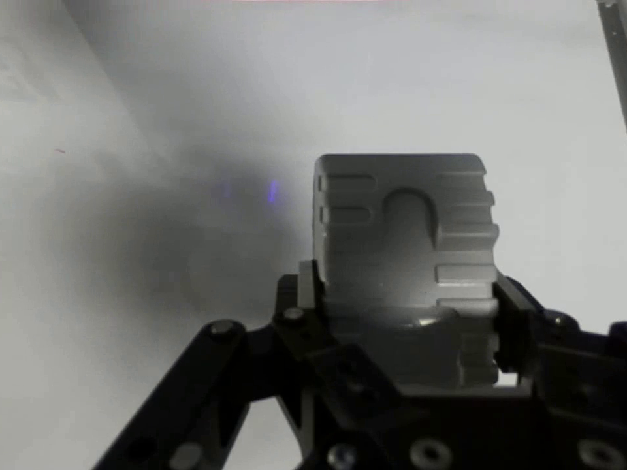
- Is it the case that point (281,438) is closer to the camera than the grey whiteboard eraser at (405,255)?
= No.
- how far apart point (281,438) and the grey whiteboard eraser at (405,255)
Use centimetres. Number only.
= 29.1
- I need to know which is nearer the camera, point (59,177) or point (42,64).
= point (59,177)
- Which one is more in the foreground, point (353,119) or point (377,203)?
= point (377,203)
